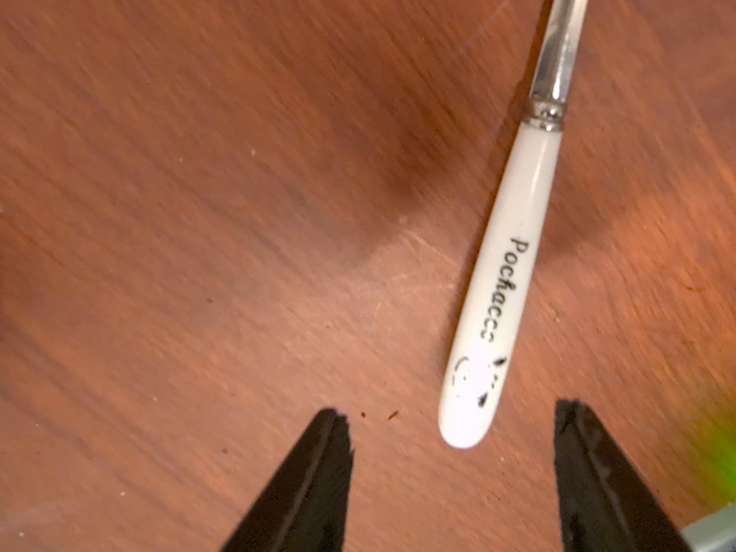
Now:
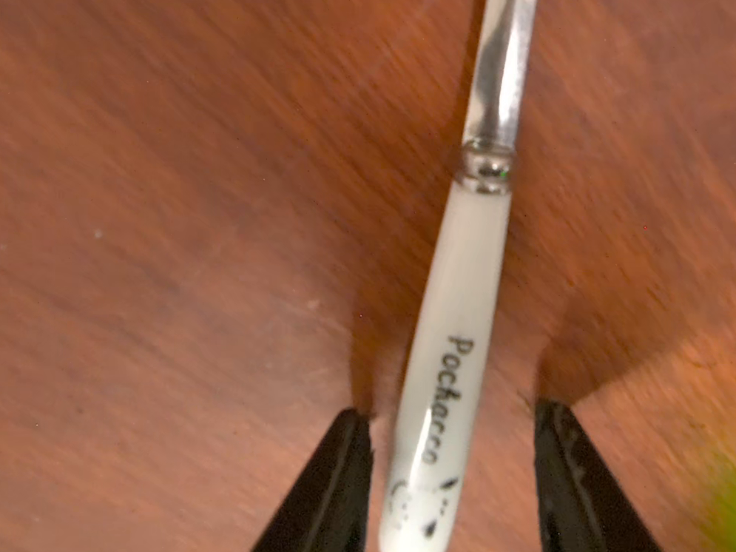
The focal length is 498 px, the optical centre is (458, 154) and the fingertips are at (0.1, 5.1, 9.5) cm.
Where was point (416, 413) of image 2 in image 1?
[481, 298]
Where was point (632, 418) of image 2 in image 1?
[637, 332]
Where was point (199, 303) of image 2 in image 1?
[318, 212]
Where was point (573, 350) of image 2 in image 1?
[595, 269]
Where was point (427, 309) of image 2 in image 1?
[495, 217]
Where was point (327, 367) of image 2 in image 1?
[406, 273]
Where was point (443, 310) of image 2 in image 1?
[507, 218]
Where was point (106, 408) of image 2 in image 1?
[230, 299]
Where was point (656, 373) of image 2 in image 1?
[658, 294]
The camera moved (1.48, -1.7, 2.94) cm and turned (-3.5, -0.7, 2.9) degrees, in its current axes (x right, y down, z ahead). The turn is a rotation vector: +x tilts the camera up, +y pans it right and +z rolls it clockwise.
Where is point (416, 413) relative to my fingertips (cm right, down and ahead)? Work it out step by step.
Match in image 1: (481, 298)
Lens distortion: small
Corrected for the turn = (481, 298) rotated by (3.5, 0.7, -2.9) degrees = (493, 264)
Disparity in y = 264 − 413 = -149 px
Pixels from centre = 264 − 154 = 110 px
Depth = (focal length × move down − pixels from centre × move ahead) / disparity = (498 × (-1.7) − 110 × 2.94) / (-149) = (-846.6 − 323.4) / (-149) = -1170 / (-149) = 7.9 cm
Right of the camera ≈ -0.7 cm
Down from the camera ≈ 3.8 cm
Offset = (right, down, depth) − fingertips = (-0.7, 3.8, 7.9) − (0.1, 5.1, 9.5) = (-0.8, -1.3, -1.6) cm
Between the fingers? no
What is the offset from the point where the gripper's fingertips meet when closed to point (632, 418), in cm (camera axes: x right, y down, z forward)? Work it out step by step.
Match in image 1: (637, 332)
Lens distortion: small
Corrected for the turn = (637, 332) rotated by (3.5, 0.7, -2.9) degrees = (648, 290)
Disparity in y = 290 − 418 = -128 px
Pixels from centre = 290 − 154 = 136 px
Depth = (focal length × move down − pixels from centre × move ahead) / disparity = (498 × (-1.7) − 136 × 2.94) / (-128) = (-846.6 − 399.84) / (-128) = -1246.44 / (-128) = 9.7 cm
Right of the camera ≈ 3.4 cm
Down from the camera ≈ 4.8 cm
Offset = (right, down, depth) − fingertips = (3.4, 4.8, 9.7) − (0.1, 5.1, 9.5) = (3.3, -0.3, 0.2) cm
Between the fingers? maybe
